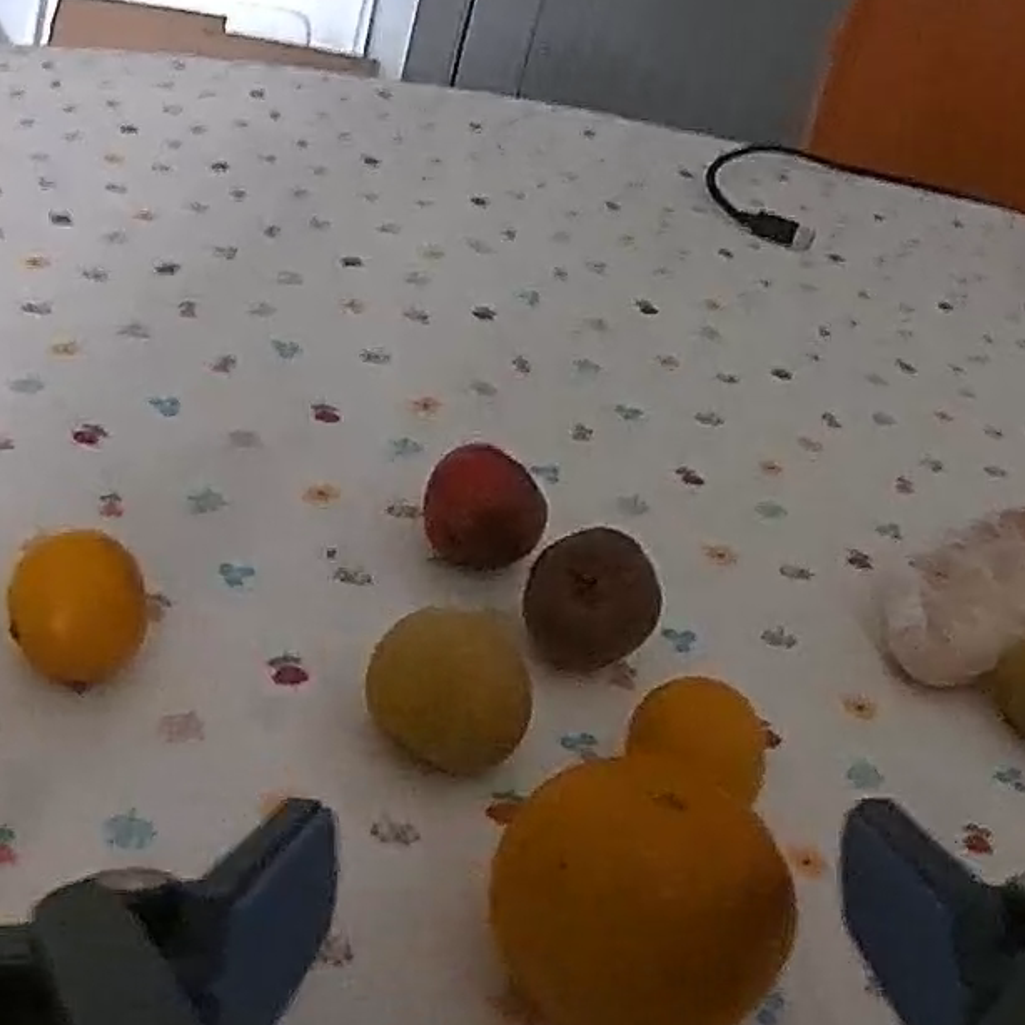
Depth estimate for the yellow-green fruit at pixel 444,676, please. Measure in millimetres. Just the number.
195
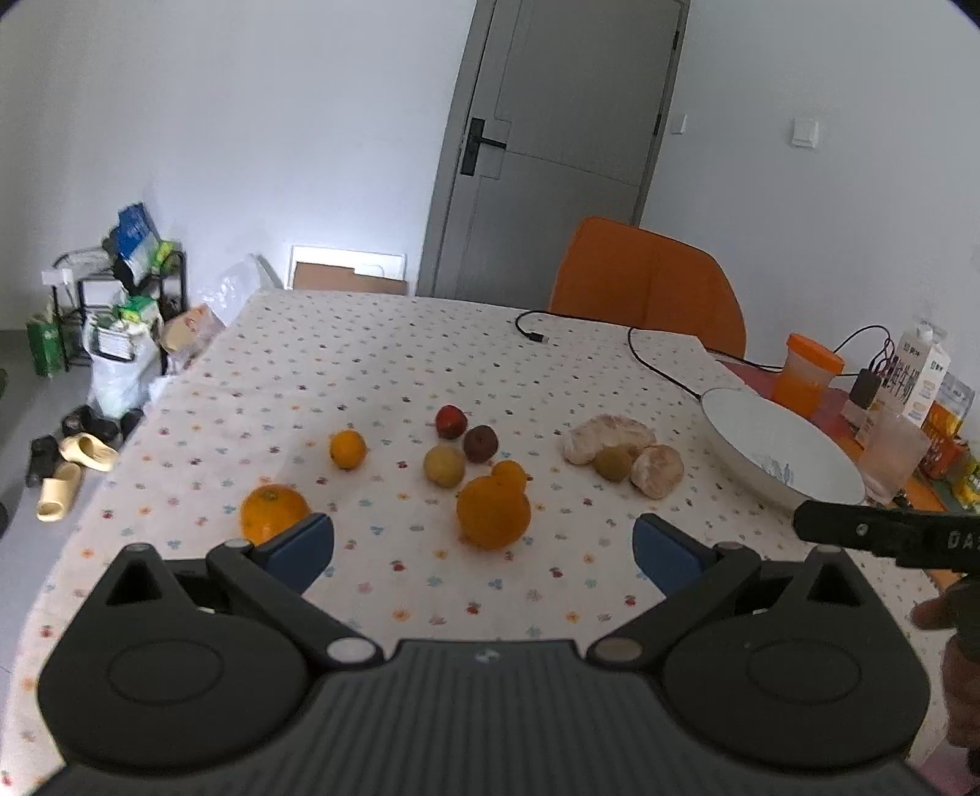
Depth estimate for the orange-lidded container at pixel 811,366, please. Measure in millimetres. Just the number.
533
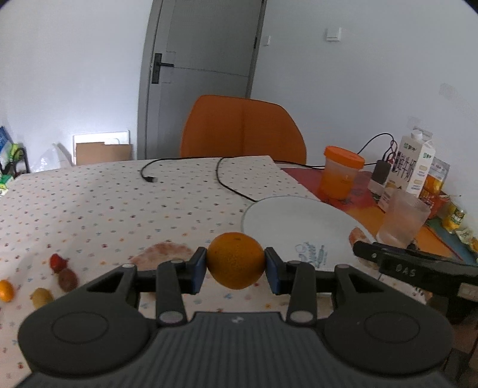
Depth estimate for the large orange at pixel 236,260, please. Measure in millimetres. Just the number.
130
